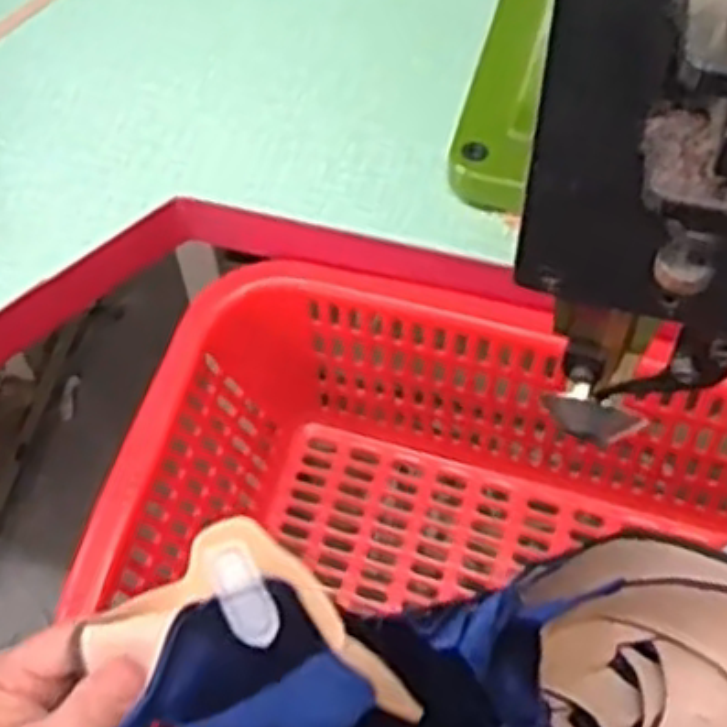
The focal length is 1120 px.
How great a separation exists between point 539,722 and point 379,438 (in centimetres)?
20.4

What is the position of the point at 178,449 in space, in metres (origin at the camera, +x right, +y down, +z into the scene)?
(-0.096, 0.044, 0.582)

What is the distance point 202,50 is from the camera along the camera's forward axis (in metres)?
0.634

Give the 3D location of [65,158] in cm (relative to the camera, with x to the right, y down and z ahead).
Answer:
(-16.3, -11.2, 59.6)

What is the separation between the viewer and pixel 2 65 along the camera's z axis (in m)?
0.632

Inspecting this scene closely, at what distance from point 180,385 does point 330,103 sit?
17.7 cm

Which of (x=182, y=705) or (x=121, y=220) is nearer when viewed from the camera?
(x=182, y=705)

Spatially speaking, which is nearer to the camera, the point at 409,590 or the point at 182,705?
the point at 182,705

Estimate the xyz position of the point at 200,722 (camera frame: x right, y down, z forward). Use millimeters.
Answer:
(-58, 125, 402)

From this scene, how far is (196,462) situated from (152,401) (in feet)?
0.157

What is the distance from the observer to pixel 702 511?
2.083ft

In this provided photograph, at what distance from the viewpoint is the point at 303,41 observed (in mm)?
634

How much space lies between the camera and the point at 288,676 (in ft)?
1.275

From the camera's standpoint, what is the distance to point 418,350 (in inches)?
23.53

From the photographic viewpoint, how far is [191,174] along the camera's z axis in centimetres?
59.3

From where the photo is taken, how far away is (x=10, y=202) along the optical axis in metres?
0.583

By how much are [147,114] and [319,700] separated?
352 millimetres

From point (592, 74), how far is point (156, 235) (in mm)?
388

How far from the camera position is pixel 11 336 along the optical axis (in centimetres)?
55.4

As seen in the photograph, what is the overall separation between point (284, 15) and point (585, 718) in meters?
0.421

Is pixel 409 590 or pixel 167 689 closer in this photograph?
pixel 167 689

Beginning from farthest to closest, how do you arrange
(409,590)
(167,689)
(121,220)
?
(409,590)
(121,220)
(167,689)

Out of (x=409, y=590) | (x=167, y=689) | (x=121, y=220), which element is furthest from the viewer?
(x=409, y=590)
